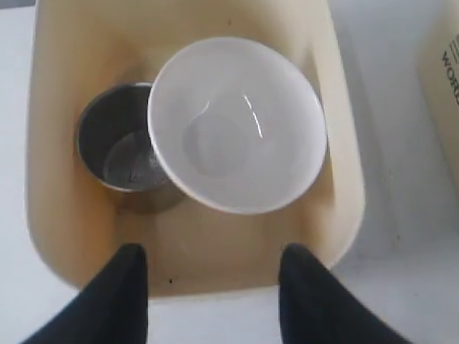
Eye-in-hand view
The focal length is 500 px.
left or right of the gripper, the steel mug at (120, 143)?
Left
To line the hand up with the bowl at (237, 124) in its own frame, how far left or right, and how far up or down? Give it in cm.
Right: 1.7 centimeters; down: 2.8 centimeters
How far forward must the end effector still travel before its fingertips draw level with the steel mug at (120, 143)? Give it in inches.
11.3 inches
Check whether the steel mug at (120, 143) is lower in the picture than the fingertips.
No
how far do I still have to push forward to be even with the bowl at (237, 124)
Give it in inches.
8.2 inches
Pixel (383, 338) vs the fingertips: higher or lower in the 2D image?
Lower
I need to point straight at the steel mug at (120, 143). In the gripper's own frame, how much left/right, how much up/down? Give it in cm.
Left: 7.5 centimeters; down: 7.1 centimeters
